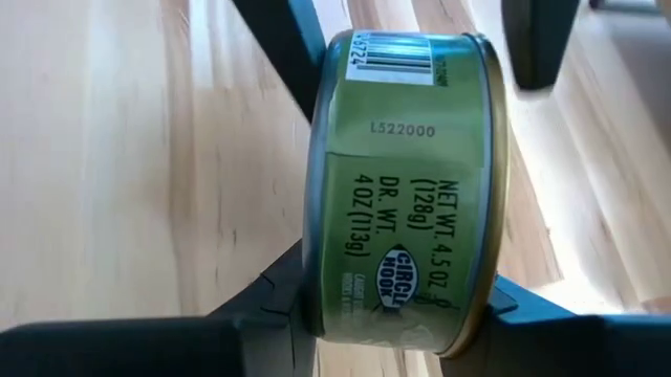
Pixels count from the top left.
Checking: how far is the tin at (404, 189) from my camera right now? 60 mm
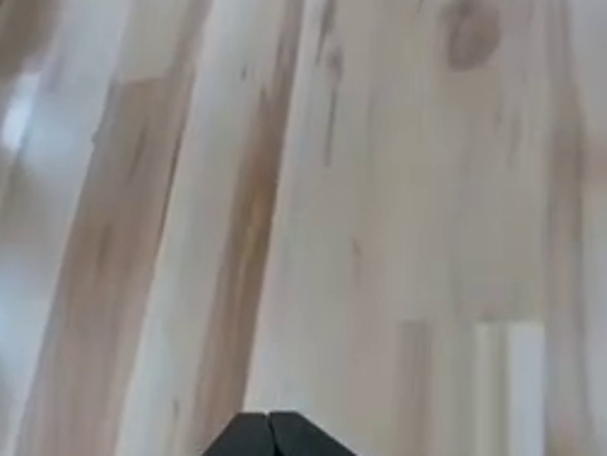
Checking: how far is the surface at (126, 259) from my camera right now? 291 mm
